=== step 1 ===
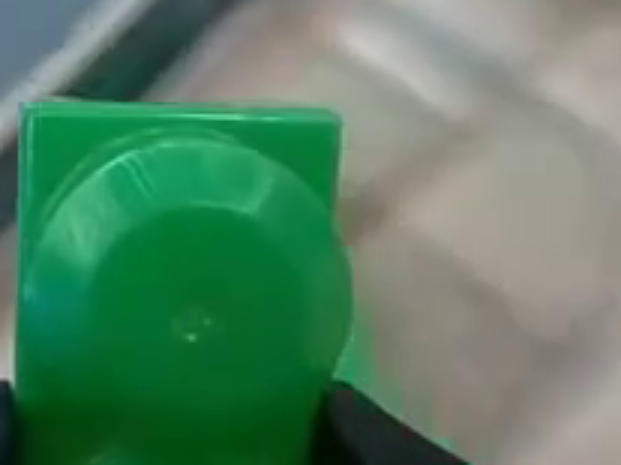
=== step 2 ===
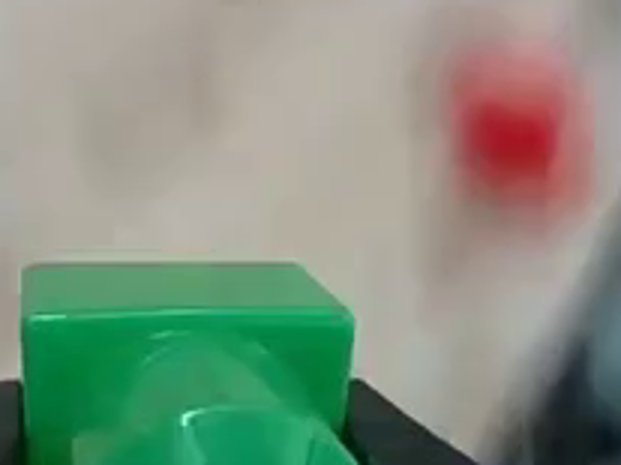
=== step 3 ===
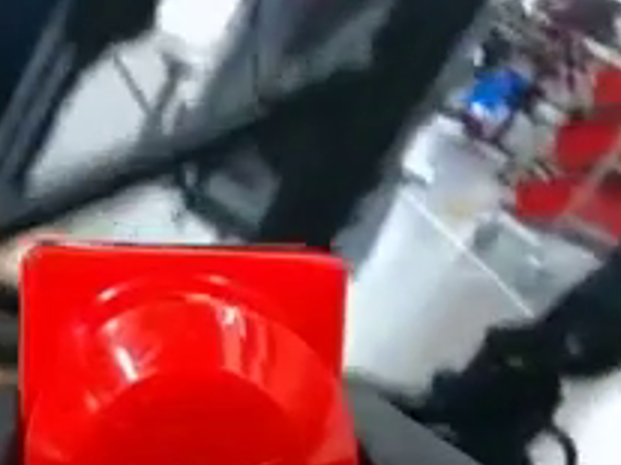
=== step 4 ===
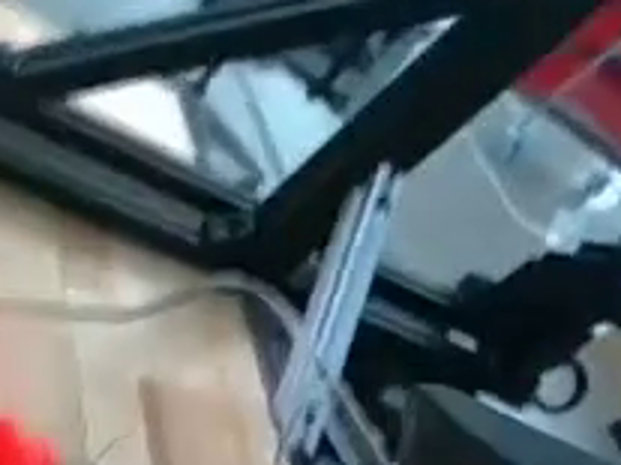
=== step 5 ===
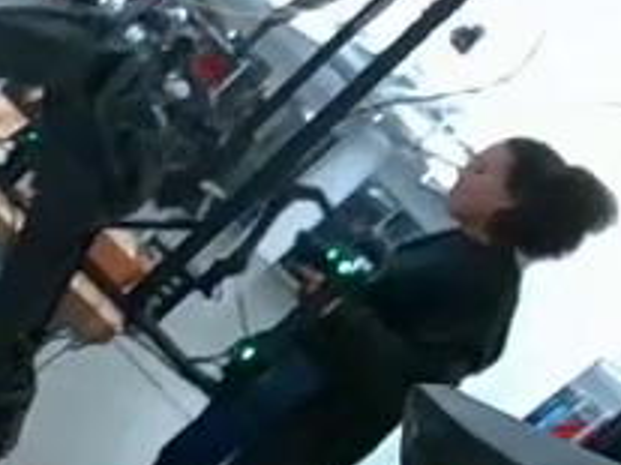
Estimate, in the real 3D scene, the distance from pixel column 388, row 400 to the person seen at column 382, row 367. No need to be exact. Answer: 0.08 m
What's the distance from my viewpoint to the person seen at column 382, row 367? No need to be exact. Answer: 2.05 m
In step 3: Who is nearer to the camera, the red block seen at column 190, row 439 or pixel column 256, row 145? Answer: the red block seen at column 190, row 439
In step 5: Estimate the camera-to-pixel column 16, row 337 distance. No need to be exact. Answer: 0.72 m
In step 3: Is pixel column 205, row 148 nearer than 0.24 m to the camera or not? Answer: no
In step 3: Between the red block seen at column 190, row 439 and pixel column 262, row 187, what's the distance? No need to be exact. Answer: 0.48 m
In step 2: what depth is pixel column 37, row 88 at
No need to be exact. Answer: 0.31 m
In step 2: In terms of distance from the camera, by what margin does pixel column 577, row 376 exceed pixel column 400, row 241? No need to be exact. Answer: 0.08 m
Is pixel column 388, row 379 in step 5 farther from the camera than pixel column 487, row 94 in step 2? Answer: yes
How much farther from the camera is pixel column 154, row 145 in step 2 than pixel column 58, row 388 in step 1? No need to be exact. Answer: 0.26 m
